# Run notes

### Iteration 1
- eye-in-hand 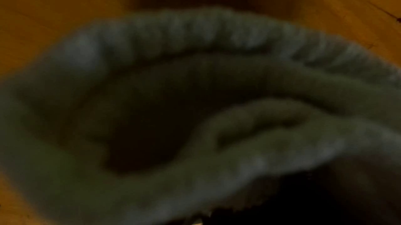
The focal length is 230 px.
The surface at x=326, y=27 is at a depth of 8.1 inches.

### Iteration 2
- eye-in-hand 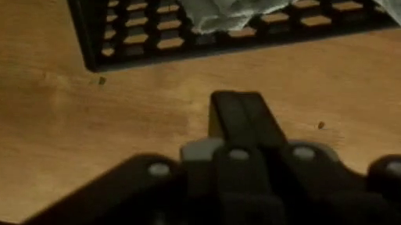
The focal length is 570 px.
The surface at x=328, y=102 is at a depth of 16.4 inches.
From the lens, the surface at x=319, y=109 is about 16.5 inches away.
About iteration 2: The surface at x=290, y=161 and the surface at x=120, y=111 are 11.3 inches apart.
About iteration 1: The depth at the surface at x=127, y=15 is 7.2 inches.
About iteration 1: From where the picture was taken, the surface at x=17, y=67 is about 7.3 inches away.
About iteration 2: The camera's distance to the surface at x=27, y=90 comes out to 15.4 inches.
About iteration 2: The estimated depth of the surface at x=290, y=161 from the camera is 5.1 inches.
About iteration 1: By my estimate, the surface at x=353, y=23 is 8.2 inches from the camera.
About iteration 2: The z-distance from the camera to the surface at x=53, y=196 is 17.7 inches.
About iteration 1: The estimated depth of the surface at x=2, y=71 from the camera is 7.3 inches.
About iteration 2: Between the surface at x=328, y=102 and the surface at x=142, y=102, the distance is 5.1 inches.
